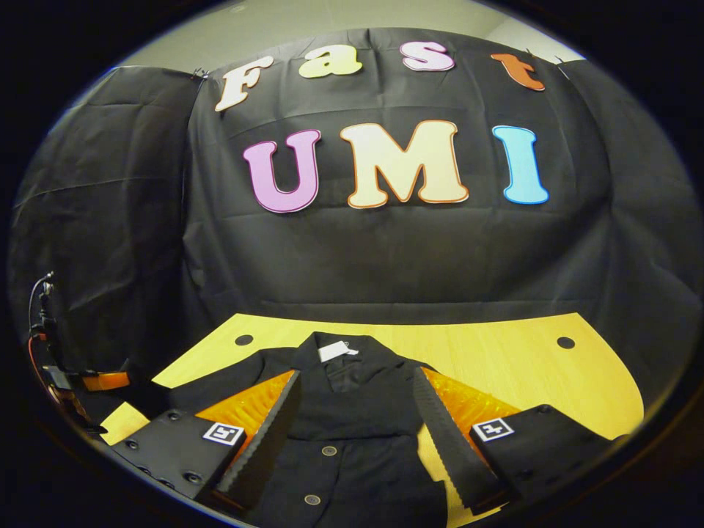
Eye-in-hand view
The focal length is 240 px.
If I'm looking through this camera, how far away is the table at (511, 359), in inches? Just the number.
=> 15.3
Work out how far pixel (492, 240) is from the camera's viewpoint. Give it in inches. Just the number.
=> 25.9
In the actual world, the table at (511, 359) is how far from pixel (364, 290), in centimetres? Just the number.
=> 52.8
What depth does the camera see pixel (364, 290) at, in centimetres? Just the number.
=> 80.9
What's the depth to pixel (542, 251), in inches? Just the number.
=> 24.4
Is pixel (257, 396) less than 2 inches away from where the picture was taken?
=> no
